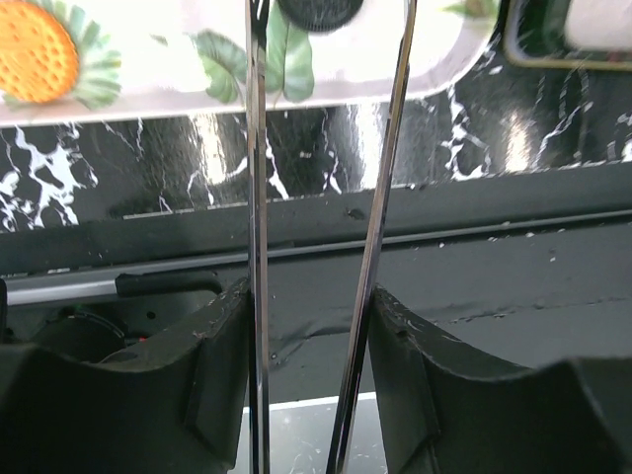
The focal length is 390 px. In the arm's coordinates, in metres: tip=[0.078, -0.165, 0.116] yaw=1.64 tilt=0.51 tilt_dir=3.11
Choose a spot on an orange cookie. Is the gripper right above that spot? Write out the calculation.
Orange cookie: at (38, 53)
Going straight down, the gripper lands at: (305, 205)
Gap right in the picture ≈ -0.138 m
Gap up in the picture ≈ 0.090 m
Picture right, in the arm's axes = (cos(yaw), sin(yaw)) = (cos(1.64), sin(1.64)) = (-0.069, 0.998)
Picture up, in the arm's axes = (-sin(yaw), cos(yaw)) = (-0.998, -0.069)
Move = gap right × picture right + gap up × picture up = -0.138 × (-0.069, 0.998) + 0.090 × (-0.998, -0.069) = (-0.080, -0.144) m
Target = tip + move = (0.078, -0.165) + (-0.080, -0.144) = (-0.002, -0.309) m
Length of the move = √((-0.080)² + (-0.144)²) = 0.165 m
Lined up (within 0.02 m)? 0.165 ≥ 0.02, so no
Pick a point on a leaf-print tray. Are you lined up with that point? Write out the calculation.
Leaf-print tray: at (163, 58)
Going straight down, the gripper lands at: (305, 205)
Gap right in the picture ≈ -0.078 m
Gap up in the picture ≈ 0.090 m
Picture right, in the arm's axes = (cos(yaw), sin(yaw)) = (cos(1.64), sin(1.64)) = (-0.069, 0.998)
Picture up, in the arm's axes = (-sin(yaw), cos(yaw)) = (-0.998, -0.069)
Move = gap right × picture right + gap up × picture up = -0.078 × (-0.069, 0.998) + 0.090 × (-0.998, -0.069) = (-0.084, -0.084) m
Target = tip + move = (0.078, -0.165) + (-0.084, -0.084) = (-0.006, -0.249) m
Length of the move = √((-0.084)² + (-0.084)²) = 0.119 m
Lined up (within 0.02 m)? 0.119 ≥ 0.02, so no
